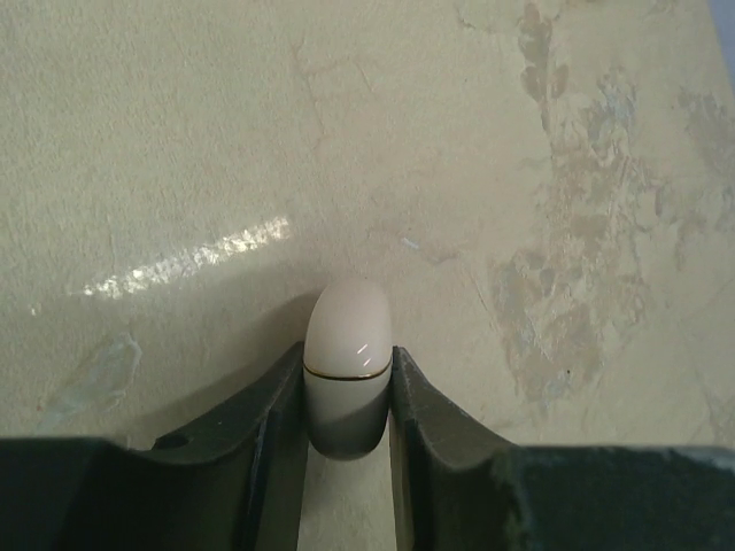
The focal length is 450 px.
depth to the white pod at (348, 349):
11 centimeters
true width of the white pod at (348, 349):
2 centimeters
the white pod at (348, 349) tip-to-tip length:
5 centimeters
